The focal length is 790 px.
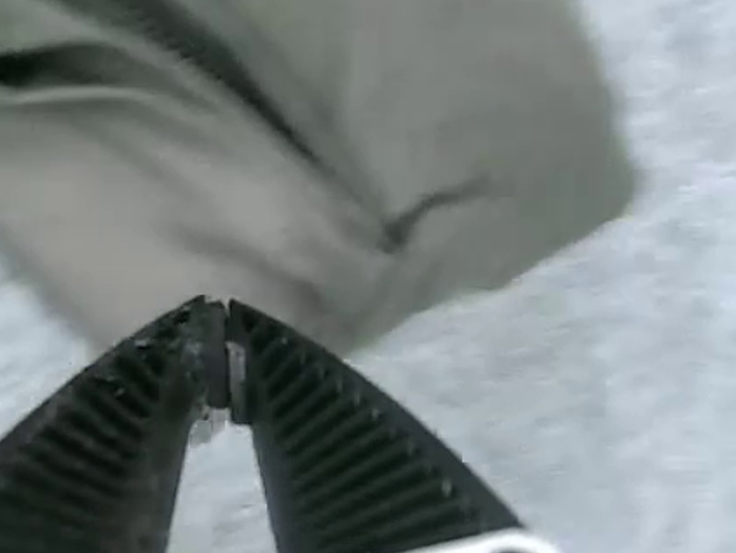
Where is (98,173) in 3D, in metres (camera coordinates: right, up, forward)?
(-0.059, 0.023, 0.169)

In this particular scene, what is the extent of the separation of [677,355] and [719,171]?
0.062 m

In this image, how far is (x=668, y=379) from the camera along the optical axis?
0.272 m

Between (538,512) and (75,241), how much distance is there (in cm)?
18.4

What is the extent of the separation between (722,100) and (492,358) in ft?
0.318

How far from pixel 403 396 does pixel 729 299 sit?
109 millimetres

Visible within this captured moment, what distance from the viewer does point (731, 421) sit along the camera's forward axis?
29.1cm

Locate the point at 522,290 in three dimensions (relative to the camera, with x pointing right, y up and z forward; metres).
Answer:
(0.044, -0.004, 0.237)

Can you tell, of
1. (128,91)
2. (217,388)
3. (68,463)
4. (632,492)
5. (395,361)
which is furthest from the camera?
(632,492)

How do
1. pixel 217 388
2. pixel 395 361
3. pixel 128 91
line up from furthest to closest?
pixel 395 361 → pixel 128 91 → pixel 217 388

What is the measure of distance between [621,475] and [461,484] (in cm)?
20.9

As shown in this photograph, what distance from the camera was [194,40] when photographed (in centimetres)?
16.7

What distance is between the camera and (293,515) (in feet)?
0.303

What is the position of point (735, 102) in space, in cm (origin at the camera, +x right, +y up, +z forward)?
(10.2, 4.9, 23.2)

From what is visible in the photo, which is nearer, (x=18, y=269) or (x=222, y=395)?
(x=222, y=395)

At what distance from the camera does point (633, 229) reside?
0.788ft

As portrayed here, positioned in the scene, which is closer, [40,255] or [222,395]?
[222,395]

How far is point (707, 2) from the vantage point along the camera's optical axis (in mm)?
216

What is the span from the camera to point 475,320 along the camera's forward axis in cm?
23.5

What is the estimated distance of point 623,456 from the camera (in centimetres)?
28.2

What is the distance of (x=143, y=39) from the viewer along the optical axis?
0.534ft

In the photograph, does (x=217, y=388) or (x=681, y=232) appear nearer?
(x=217, y=388)
